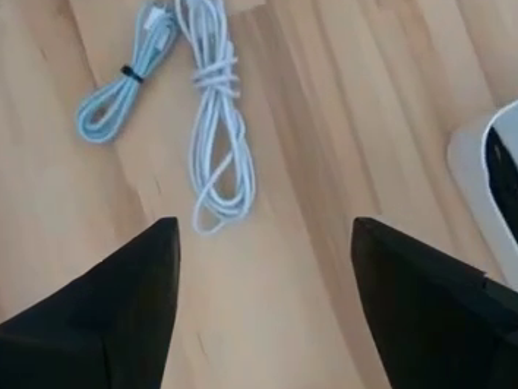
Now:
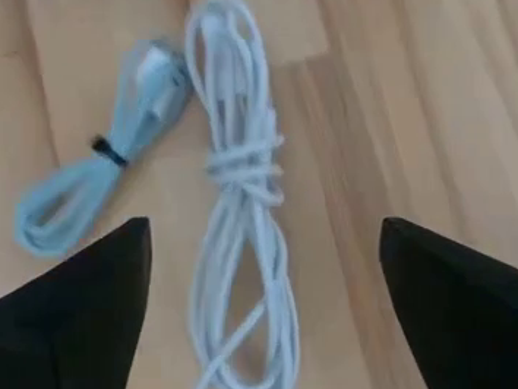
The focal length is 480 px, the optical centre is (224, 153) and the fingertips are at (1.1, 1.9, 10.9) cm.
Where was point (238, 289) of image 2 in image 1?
[216, 144]
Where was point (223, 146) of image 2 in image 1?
[202, 65]
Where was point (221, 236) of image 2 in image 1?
[205, 117]
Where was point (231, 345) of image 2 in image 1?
[215, 176]
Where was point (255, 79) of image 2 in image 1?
[219, 23]
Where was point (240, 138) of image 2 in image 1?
[212, 60]
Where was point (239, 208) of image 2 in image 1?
[214, 100]
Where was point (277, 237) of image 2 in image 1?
[238, 117]
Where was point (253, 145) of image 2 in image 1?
[220, 63]
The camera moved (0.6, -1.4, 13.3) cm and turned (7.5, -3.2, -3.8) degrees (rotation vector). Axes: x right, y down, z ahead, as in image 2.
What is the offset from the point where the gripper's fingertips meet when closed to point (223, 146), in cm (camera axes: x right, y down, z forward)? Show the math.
In image 1: (202, 65)
Lens distortion: small
With the camera's turn undone = (202, 65) rotated by (-7.5, 3.2, 3.8) degrees = (233, 128)
Shift in y = 128 - 146 = -18 px
Pixels from centre = 128 - 153 = -25 px
Depth = (focal length * move down - pixels from centre * move ahead) / shift = (480 * (-1.4) - (-25) * 13.3) / (-18) = (-672 - (-332.5)) / (-18) = -339.5 / (-18) = 18.9 cm
Right of the camera = (x - centre x) * depth / focal length = (223 - 224) * 18.9 / 480 = 0.0 cm
Down from the camera = (y - centre y) * depth / focal length = (146 - 153) * 18.9 / 480 = -0.3 cm
Offset = (right, down, depth) - fingertips = (0.0, -0.3, 18.9) - (1.1, 1.9, 10.9) = (-1.1, -2.2, 8.0) cm
Is that point where the fingertips would close? no
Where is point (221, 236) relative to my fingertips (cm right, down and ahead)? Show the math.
In image 1: (205, 117)
Lens distortion: small
With the camera's turn undone = (205, 117) rotated by (-7.5, 3.2, 3.8) degrees = (232, 180)
Shift in y = 180 - 236 = -56 px
Pixels from centre = 180 - 153 = 27 px
Depth = (focal length * move down - pixels from centre * move ahead) / shift = (480 * (-1.4) - 27 * 13.3) / (-56) = (-672 - 359.1) / (-56) = -1031.1 / (-56) = 18.4 cm
Right of the camera = (x - centre x) * depth / focal length = (221 - 224) * 18.4 / 480 = -0.1 cm
Down from the camera = (y - centre y) * depth / focal length = (236 - 153) * 18.4 / 480 = 3.2 cm
Offset = (right, down, depth) - fingertips = (-0.1, 3.2, 18.4) - (1.1, 1.9, 10.9) = (-1.2, 1.3, 7.5) cm
Is that point where the fingertips would close? no
